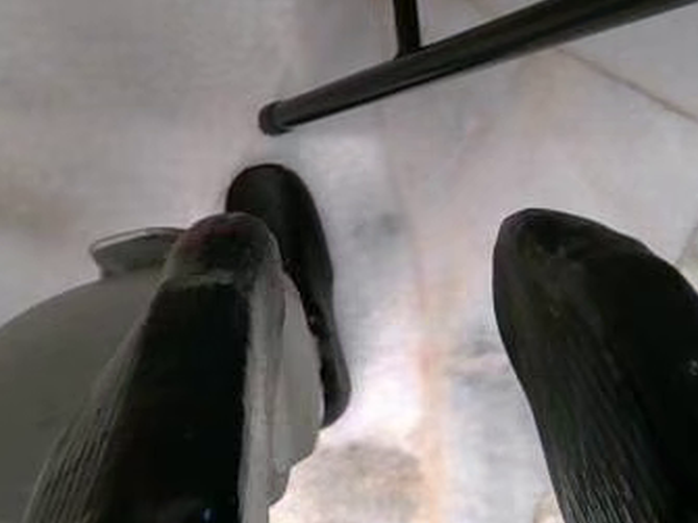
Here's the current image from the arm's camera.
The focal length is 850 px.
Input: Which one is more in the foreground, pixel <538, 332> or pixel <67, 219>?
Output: Pixel <538, 332>
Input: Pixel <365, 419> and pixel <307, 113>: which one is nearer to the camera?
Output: Pixel <307, 113>
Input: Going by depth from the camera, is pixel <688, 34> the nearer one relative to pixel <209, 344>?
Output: No
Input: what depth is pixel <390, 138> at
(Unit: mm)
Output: 642 mm
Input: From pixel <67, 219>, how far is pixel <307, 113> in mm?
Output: 219 mm
